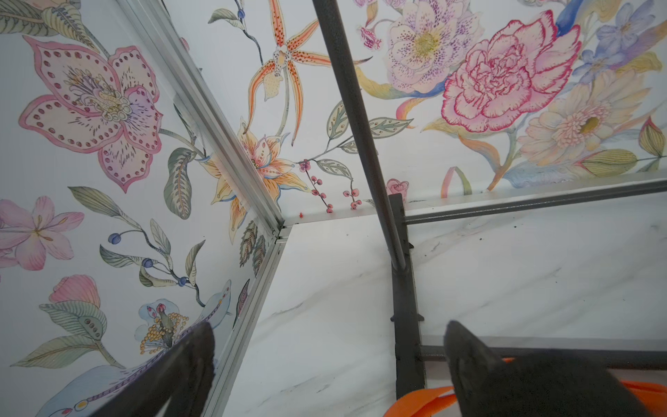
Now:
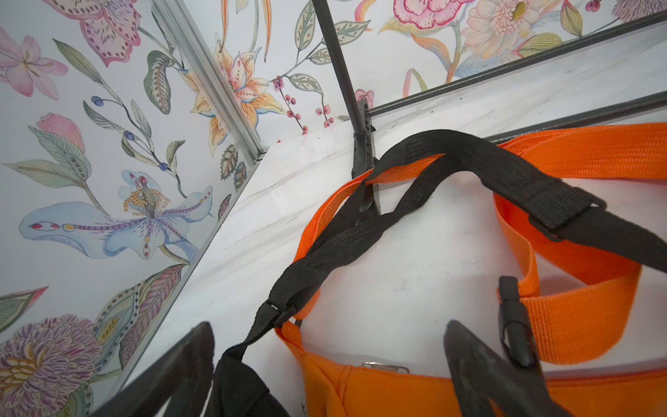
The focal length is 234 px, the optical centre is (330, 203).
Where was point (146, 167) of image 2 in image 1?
[164, 290]
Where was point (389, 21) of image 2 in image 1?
[434, 121]
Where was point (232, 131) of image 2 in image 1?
[252, 205]
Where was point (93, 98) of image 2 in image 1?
[110, 237]
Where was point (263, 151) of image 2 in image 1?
[283, 224]
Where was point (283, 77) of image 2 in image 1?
[311, 161]
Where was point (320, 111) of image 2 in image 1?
[348, 193]
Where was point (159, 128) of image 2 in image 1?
[178, 238]
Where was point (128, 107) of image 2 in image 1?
[146, 230]
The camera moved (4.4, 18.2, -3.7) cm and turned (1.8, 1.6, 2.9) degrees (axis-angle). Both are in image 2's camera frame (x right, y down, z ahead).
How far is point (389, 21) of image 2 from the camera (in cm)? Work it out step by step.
Same point in image 1: (434, 121)
Lens distortion: small, but non-square pixels can throw off triangulation
Depth: about 40.6 cm
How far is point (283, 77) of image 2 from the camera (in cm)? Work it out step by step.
Same point in image 1: (311, 161)
Lens distortion: small, but non-square pixels can throw off triangulation
Depth: about 47.8 cm
